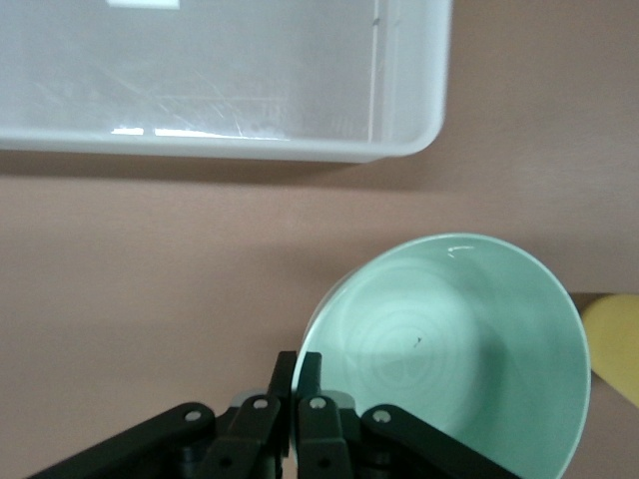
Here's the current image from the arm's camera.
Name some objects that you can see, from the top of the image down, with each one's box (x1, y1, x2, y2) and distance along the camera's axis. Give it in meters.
- clear plastic container: [0, 0, 452, 162], 0.244 m
- yellow cylindrical object: [582, 294, 639, 407], 0.225 m

